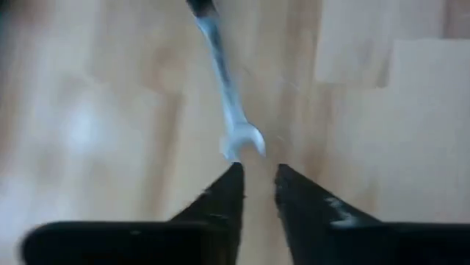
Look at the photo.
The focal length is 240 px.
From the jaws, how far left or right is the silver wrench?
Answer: Left: 0.006 m.
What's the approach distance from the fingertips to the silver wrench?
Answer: ~0.056 m.
